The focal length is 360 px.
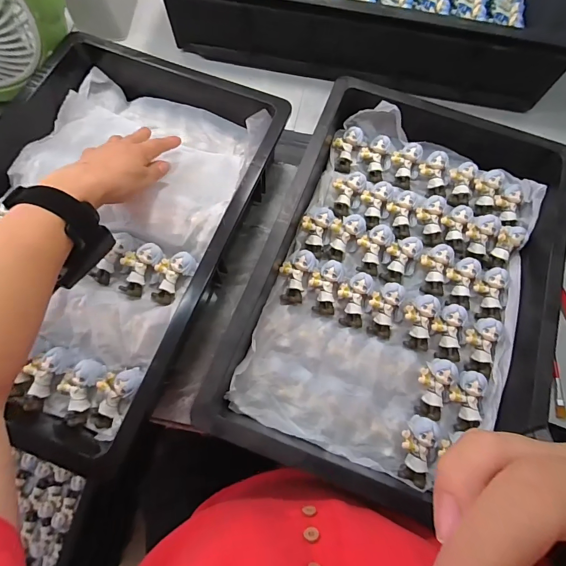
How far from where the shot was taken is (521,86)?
0.501 meters

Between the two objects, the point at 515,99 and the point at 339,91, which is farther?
the point at 515,99

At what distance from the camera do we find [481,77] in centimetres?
50.2

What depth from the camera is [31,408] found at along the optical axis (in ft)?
1.211

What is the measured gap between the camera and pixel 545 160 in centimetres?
42.5

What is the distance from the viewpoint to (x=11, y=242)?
0.267 metres

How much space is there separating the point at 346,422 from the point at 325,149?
1.130ft

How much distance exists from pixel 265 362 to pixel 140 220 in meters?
0.221

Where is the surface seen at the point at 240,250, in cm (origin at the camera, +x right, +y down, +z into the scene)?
(-5.6, -4.5, 47.9)

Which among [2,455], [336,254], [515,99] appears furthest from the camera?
[515,99]

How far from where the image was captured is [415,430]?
36.6 cm

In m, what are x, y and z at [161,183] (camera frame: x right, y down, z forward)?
(-0.146, -0.122, 0.432)

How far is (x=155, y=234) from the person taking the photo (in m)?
0.424

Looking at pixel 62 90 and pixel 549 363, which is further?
pixel 62 90

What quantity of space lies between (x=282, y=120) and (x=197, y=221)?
6.38 inches

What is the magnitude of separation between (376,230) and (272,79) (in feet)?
1.076

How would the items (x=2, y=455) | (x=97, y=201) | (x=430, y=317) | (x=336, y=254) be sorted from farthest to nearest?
(x=336, y=254), (x=430, y=317), (x=97, y=201), (x=2, y=455)

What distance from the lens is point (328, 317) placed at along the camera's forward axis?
16.63 inches

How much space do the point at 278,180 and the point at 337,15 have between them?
0.773ft

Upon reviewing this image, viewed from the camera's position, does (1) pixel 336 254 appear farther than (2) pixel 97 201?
Yes

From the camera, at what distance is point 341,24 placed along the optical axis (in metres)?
0.487

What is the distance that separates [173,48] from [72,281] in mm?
443

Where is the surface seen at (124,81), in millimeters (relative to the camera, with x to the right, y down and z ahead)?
(-223, -284, 498)
